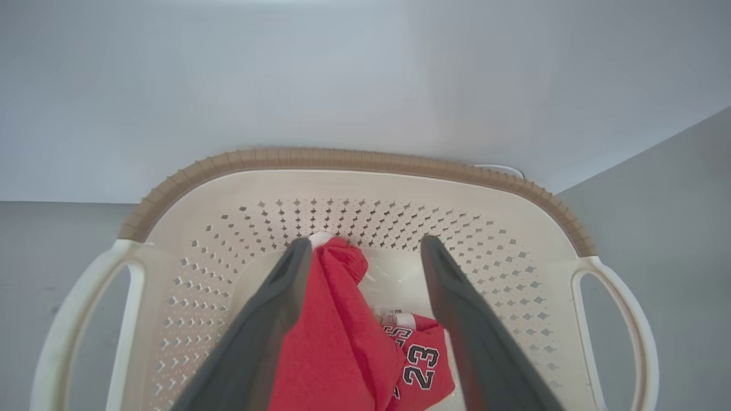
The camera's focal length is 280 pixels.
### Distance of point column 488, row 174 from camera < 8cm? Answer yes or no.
No.

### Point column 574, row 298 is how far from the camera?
17.2cm.

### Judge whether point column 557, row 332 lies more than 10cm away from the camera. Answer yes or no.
Yes.

